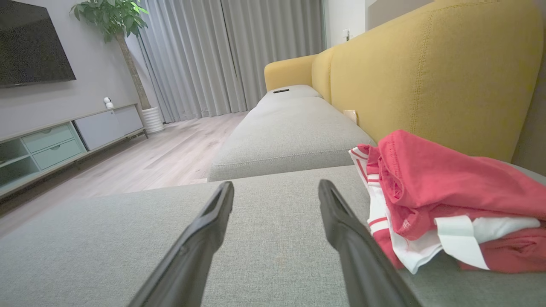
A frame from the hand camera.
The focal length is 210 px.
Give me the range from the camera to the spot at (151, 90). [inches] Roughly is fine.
147 inches
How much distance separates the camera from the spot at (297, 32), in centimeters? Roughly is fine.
326 centimeters
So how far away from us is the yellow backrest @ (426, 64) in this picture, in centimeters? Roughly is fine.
46 centimeters
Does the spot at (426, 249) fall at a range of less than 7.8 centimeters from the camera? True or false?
false
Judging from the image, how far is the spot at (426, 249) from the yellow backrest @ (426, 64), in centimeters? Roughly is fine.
47 centimeters
